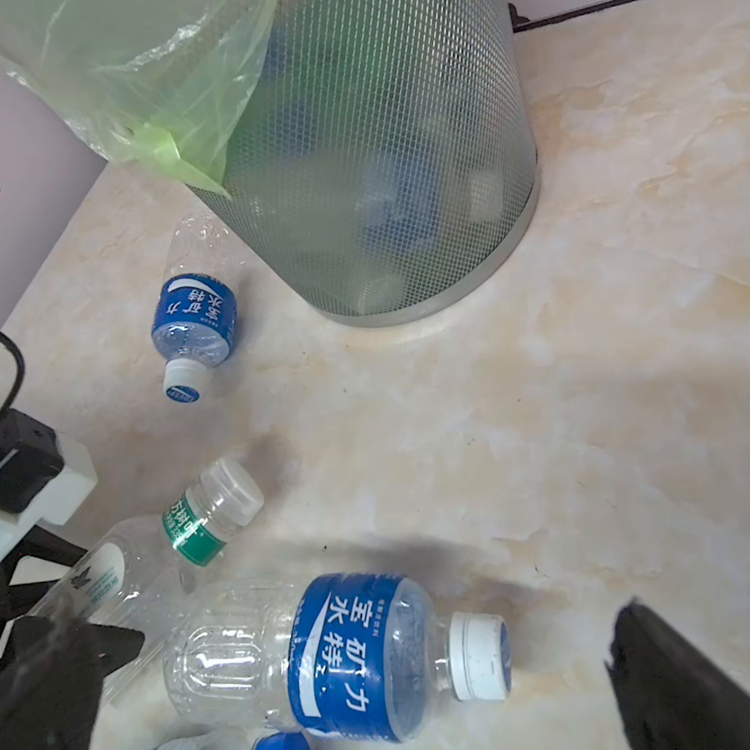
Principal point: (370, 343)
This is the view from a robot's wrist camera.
[request] Could you estimate the x, y, z coordinates of the bottle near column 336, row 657 relative to the camera? I'd like them in metres, and the axes are x right, y up, z backward.
[reply] [-0.007, -0.129, -0.227]
